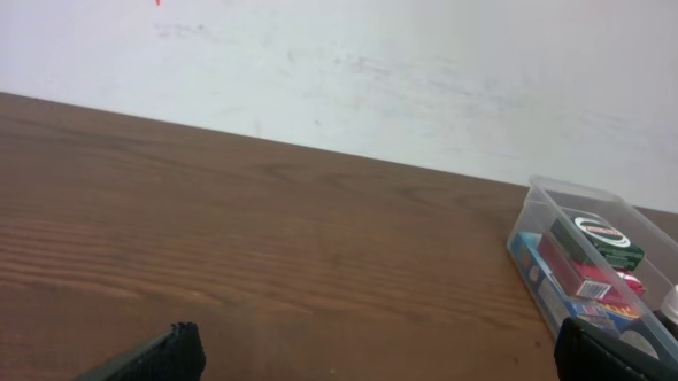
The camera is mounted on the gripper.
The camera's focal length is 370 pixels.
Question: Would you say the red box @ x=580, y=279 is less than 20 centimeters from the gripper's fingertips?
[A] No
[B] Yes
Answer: [A] No

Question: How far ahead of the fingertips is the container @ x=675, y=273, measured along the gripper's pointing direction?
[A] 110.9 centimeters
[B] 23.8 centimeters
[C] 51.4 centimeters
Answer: [B] 23.8 centimeters

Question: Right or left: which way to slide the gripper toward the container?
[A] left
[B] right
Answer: [B] right

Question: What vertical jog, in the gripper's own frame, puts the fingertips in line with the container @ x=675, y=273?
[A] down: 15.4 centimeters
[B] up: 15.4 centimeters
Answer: [A] down: 15.4 centimeters

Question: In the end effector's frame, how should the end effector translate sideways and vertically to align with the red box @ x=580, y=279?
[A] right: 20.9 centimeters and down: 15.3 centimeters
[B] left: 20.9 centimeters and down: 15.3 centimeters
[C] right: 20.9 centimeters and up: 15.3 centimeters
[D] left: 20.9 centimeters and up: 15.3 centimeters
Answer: [A] right: 20.9 centimeters and down: 15.3 centimeters

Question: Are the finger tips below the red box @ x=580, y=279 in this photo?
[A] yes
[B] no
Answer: [A] yes

